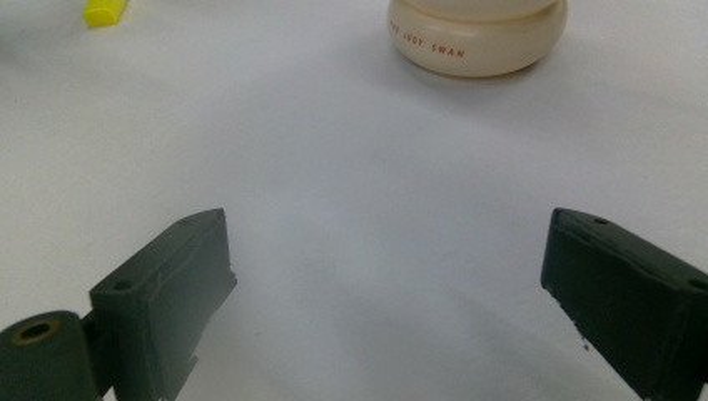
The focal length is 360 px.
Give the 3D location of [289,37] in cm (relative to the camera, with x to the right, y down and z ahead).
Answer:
(-4.5, -11.6, 25.6)

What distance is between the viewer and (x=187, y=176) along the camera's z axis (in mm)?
179

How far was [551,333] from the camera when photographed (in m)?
0.12

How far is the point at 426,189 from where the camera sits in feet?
0.53

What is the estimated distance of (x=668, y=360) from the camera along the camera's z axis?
62mm

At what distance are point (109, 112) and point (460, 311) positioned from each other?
0.23m

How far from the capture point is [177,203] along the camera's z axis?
16.9 centimetres

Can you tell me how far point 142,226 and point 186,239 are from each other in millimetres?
104

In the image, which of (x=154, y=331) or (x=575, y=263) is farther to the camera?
(x=575, y=263)

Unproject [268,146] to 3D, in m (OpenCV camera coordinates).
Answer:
(-0.044, -0.029, 0.188)

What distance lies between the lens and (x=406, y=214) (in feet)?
0.50

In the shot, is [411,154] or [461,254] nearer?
[461,254]

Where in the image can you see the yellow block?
(106, 10)

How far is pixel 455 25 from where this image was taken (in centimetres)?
18.4

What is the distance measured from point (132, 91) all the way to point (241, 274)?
0.545ft

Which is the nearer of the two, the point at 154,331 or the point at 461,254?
the point at 154,331

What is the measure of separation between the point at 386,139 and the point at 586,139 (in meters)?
0.10

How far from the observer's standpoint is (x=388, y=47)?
0.24 metres
